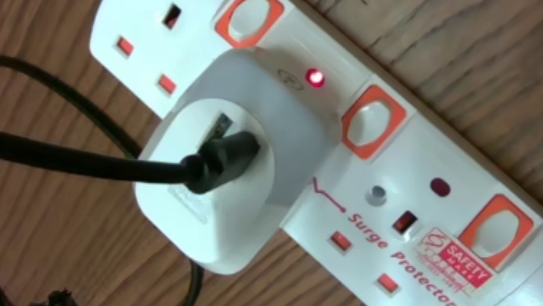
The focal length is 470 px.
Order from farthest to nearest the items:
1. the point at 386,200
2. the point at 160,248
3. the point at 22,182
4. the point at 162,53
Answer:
the point at 22,182 → the point at 160,248 → the point at 162,53 → the point at 386,200

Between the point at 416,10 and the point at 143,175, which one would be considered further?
the point at 416,10

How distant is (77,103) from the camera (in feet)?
0.752

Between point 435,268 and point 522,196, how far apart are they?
3.7cm

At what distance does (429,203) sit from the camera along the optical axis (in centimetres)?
14.8

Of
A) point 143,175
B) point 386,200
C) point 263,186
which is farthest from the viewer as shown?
point 386,200

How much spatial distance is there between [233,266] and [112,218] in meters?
0.115

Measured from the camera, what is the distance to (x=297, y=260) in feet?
0.671

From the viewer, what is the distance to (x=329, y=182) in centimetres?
16.0

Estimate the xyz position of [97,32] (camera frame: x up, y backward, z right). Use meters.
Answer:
(0.046, -0.184, -0.066)

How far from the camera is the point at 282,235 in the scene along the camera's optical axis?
0.204m

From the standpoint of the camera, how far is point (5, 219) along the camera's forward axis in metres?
0.274

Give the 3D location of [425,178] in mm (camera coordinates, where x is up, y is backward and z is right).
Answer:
(-8, -147, 51)

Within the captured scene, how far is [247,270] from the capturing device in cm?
21.7

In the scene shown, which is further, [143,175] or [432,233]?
[432,233]

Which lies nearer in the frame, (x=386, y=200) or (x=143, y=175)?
(x=143, y=175)

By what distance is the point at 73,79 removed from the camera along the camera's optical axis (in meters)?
0.229

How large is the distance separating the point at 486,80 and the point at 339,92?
5.3cm

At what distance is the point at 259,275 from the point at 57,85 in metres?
0.132

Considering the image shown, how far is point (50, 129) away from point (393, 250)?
0.590 feet

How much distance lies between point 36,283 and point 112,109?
124 millimetres

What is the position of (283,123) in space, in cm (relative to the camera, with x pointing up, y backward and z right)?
(0.8, -12.9, 0.4)

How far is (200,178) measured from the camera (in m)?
0.113
